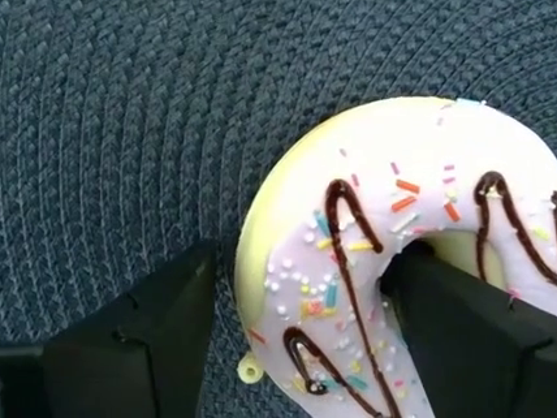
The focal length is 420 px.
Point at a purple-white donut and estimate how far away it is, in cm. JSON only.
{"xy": [422, 197], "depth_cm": 8.4}
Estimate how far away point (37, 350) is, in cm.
3.5
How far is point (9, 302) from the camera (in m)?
0.106
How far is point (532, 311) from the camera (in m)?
0.070
